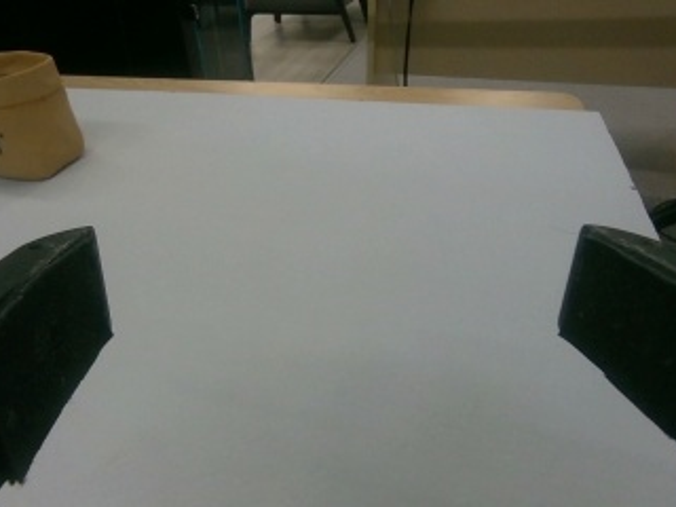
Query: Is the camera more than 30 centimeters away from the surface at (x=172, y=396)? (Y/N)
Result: N
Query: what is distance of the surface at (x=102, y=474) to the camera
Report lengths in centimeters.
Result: 15.7 centimeters
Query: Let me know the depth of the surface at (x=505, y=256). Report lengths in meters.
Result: 0.243 meters
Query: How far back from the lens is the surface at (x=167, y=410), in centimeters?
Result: 17.6 centimeters
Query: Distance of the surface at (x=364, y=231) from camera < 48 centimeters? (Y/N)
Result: Y
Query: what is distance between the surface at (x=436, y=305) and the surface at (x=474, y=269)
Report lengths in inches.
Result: 1.3 inches
